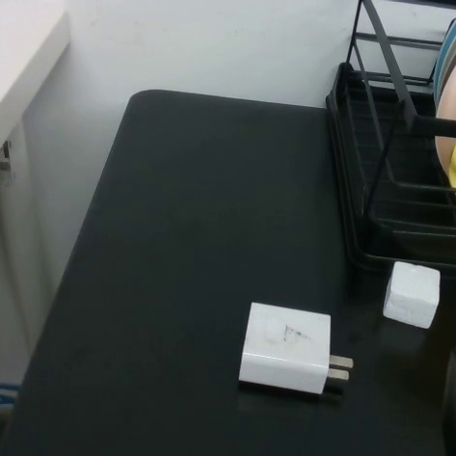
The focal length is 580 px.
is the white charger @ <285, 346> thinner than 2.2 cm across
Return a boolean. -> false
Please tell me how long the white charger @ <285, 346> is. Measure in cm. Answer in a sentence. -> It comes to about 7.0 cm.
depth of the white charger @ <285, 346>
Measure in cm. Answer in a sentence. -> I'd say 35.9 cm.
